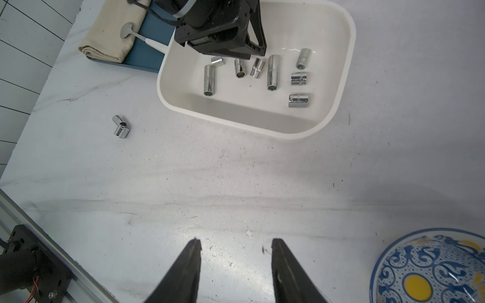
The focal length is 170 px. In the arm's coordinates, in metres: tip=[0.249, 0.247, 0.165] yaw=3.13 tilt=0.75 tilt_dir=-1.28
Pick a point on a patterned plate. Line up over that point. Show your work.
Patterned plate: pixel (430, 267)
Going straight down, the gripper lands at: (267, 218)
Error right in the image ≈ 0.167 m
Error up in the image ≈ -0.038 m
Image right, in the arm's axes = (cos(yaw), sin(yaw)) = (cos(3.13), sin(3.13)) = (-1.000, 0.012)
Image up, in the arm's axes = (-sin(yaw), cos(yaw)) = (-0.012, -1.000)
Move = error right × image right + error up × image up = 0.167 × (-1.000, 0.012) + (-0.038) × (-0.012, -1.000) = (-0.167, 0.040) m
Goal = tip + move = (0.249, 0.247) + (-0.167, 0.040) = (0.082, 0.287) m
Distance to move = √((-0.167)² + 0.040²) = 0.172 m
Already lined up (within 0.02 m)? 0.172 ≥ 0.02, so no
